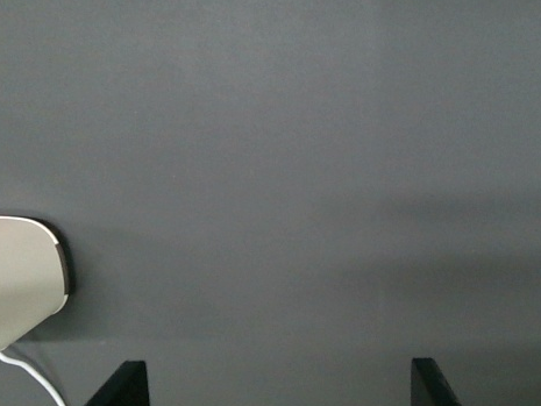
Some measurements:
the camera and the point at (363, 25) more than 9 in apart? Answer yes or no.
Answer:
Yes.
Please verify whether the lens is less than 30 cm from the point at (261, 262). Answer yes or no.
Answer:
No.
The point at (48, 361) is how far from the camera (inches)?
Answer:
25.9 in.
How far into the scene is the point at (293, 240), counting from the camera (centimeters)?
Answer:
55.3 cm.
